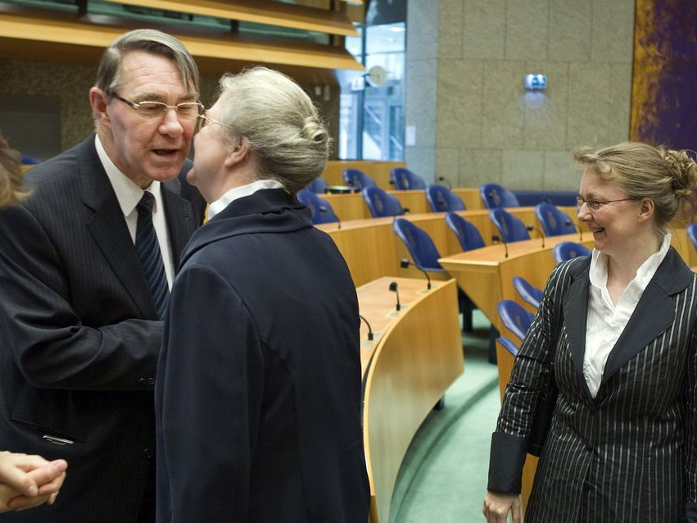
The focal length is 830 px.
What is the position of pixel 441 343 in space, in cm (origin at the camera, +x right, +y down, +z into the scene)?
(52, 46, 466)

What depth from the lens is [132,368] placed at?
1422 mm

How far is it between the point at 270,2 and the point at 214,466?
33.2 ft

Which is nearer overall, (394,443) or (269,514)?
(269,514)

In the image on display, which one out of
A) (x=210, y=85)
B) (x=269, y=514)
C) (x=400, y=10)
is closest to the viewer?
(x=269, y=514)

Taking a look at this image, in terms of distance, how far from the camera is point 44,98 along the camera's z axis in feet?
34.7

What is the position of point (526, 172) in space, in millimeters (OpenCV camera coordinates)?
(2929, -1464, 13678)

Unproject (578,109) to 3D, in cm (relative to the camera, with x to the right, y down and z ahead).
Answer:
(376, -248, 1356)

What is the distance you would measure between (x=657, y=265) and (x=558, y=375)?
326mm

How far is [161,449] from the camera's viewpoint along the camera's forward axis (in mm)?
1255

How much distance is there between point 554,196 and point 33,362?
12.1 meters

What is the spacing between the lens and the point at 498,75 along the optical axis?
13522 millimetres

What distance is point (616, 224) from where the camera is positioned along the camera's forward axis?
184cm

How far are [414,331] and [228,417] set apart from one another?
9.91 feet

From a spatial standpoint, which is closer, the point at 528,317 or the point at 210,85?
the point at 528,317

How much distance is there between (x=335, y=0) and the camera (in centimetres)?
1136

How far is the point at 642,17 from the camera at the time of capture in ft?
43.1

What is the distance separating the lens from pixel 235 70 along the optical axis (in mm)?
11040

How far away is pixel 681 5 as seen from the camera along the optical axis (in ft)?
42.1

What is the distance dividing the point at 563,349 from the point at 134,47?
3.61 feet

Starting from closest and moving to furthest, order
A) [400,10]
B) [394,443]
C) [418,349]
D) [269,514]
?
[269,514], [394,443], [418,349], [400,10]

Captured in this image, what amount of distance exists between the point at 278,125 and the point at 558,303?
0.89m
